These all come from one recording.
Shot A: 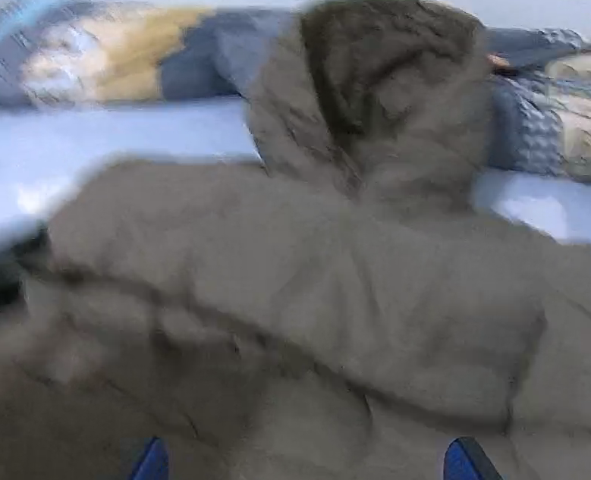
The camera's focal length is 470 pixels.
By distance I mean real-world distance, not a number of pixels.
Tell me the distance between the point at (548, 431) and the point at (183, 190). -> It's about 32cm.
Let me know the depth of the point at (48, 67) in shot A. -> Close to 72cm.
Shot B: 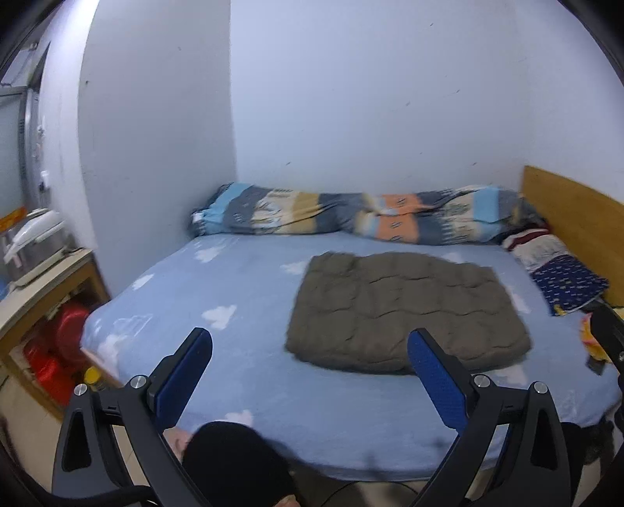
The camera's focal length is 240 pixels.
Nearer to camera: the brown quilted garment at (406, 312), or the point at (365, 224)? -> That would be the brown quilted garment at (406, 312).
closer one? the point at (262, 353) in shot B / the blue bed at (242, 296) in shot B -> The point at (262, 353) in shot B is closer to the camera.
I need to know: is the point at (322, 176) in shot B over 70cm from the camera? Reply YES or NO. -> YES.
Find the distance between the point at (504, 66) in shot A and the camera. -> Close to 67cm.
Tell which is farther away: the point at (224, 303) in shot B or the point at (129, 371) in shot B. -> The farther one is the point at (224, 303) in shot B.
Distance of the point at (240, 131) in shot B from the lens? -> Its depth is about 136cm.
